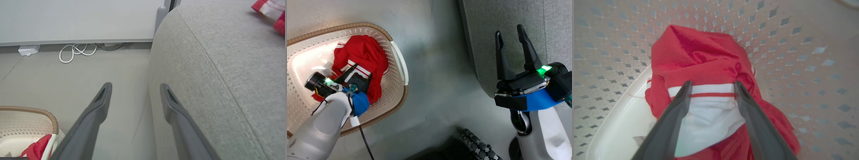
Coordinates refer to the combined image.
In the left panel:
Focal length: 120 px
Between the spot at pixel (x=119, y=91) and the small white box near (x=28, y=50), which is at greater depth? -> The small white box near (x=28, y=50), it's more distant.
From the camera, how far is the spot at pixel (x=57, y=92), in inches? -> Estimated at 19.6 inches.
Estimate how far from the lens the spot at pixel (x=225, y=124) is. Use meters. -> The camera is 0.111 meters from the spot at pixel (x=225, y=124).
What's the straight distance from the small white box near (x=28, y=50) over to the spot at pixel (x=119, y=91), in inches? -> I'd say 23.0 inches.
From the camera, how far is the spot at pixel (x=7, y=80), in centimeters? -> Estimated at 51.8 centimeters.
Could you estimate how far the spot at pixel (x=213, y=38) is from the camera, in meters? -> Roughly 0.171 meters from the viewpoint.
